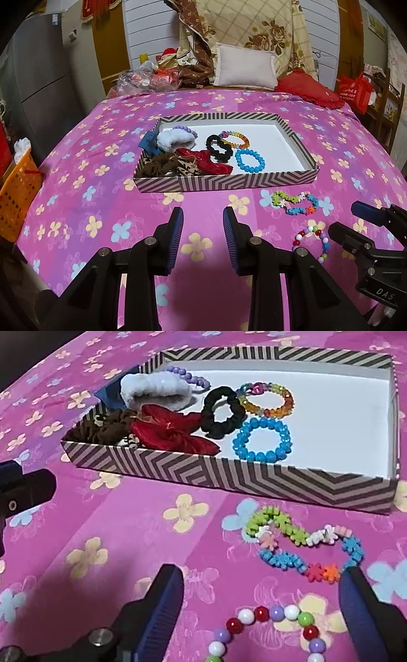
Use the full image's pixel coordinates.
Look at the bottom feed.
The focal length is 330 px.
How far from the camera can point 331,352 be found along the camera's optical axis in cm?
35.6

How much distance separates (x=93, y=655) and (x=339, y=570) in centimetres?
16.8

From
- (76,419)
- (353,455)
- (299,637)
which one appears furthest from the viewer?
(76,419)

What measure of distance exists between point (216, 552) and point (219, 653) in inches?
3.06

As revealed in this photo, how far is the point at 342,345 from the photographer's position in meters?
0.420

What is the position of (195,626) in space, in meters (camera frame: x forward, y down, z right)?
(0.199, 0.082, -0.007)

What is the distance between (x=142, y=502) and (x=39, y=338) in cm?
136.0

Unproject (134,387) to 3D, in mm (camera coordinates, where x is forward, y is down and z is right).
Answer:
(353, -121, -80)

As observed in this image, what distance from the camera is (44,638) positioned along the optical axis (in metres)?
0.216

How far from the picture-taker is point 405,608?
0.166 metres

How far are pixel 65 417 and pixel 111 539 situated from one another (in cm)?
29.3

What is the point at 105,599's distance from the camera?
0.756 feet

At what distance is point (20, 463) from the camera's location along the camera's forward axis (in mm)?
415

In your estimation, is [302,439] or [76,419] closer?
[302,439]

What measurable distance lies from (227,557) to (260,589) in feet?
0.117

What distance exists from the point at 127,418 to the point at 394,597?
0.992 ft

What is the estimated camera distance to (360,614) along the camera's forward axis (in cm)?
9.0

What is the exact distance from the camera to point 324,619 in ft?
0.589

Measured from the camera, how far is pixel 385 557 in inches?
7.70

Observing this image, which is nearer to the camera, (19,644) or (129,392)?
(19,644)

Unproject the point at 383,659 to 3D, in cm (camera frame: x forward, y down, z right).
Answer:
(6.9, 4.3, 4.5)

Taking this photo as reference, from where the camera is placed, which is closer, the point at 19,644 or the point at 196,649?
the point at 196,649

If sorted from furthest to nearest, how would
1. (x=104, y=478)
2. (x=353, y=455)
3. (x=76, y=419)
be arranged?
(x=76, y=419) > (x=104, y=478) > (x=353, y=455)
